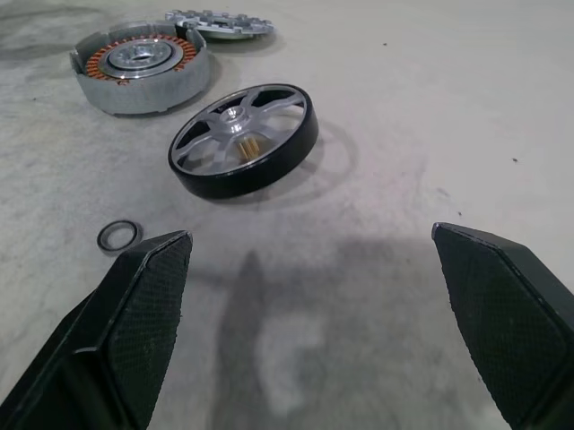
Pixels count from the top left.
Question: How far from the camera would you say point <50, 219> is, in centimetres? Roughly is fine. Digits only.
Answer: 18

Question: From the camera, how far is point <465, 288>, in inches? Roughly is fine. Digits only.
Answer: 3

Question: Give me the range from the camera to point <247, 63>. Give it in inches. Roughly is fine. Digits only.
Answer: 11

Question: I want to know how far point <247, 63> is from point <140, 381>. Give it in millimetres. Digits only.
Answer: 265

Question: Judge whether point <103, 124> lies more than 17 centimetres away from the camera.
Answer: Yes

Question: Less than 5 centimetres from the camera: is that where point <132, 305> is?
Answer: No

